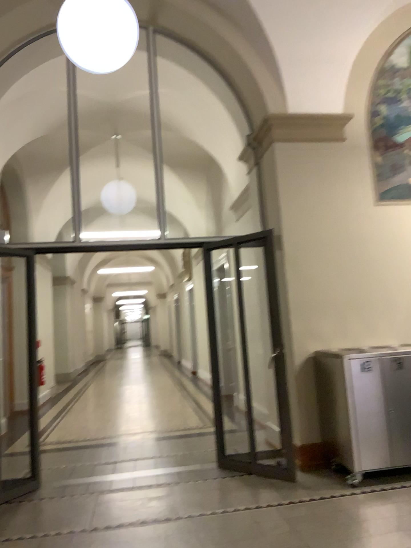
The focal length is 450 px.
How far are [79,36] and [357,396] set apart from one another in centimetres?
317

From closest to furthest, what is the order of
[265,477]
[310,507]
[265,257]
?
[310,507] → [265,477] → [265,257]

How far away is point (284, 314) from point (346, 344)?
2.16 ft

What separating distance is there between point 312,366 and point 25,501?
2.68m

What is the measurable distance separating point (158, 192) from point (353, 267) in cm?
199

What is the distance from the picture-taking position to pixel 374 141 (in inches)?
183

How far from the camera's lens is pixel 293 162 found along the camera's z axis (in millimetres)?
4449

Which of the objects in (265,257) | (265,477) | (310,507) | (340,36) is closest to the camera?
(310,507)

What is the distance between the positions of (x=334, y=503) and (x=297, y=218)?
7.97 feet

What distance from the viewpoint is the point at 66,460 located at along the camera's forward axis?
15.6ft

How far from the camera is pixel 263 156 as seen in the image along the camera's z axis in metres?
4.47

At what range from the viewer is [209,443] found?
16.0ft

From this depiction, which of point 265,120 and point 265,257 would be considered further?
point 265,120

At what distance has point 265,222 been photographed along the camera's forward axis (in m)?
4.41

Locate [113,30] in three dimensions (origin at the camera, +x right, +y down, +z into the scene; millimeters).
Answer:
(-550, -1436, 2744)

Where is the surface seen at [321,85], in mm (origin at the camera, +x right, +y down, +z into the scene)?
(1168, -1828, 4559)

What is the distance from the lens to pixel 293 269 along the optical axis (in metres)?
4.30

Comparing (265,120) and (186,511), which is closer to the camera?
(186,511)

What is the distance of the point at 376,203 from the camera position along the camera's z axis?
4547mm

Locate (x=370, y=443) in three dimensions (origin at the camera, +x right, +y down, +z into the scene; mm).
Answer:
(1288, 1360, 3535)

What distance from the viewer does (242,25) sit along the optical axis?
4.41 meters

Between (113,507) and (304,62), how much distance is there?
4.32 m

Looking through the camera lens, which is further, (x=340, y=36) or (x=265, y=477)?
(x=340, y=36)
